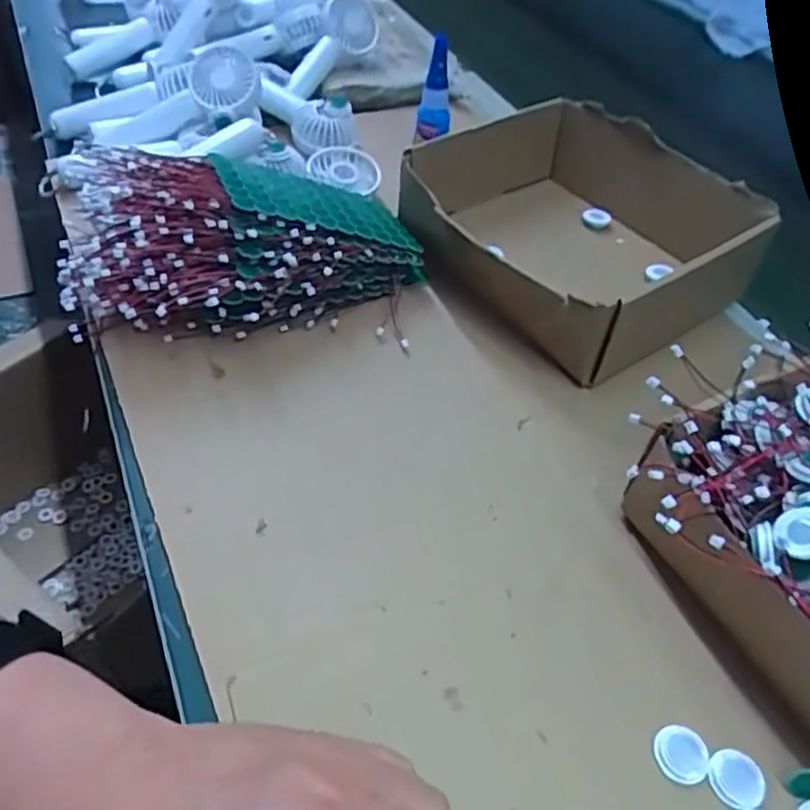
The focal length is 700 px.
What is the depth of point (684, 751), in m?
0.301
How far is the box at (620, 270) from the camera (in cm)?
51.6
